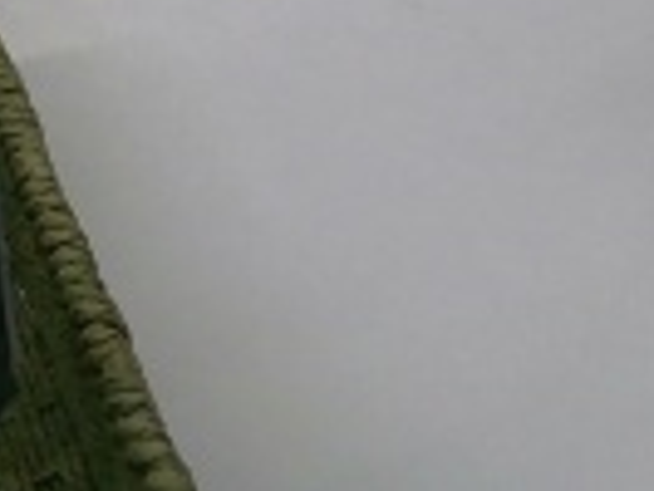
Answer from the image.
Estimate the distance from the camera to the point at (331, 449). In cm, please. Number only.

28.9

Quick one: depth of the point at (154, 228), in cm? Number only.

34.4

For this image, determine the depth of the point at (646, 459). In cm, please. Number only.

28.6

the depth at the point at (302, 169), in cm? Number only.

36.4

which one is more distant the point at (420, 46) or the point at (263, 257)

point at (420, 46)

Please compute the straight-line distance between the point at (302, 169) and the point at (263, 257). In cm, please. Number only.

4.3

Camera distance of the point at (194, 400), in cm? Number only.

29.9

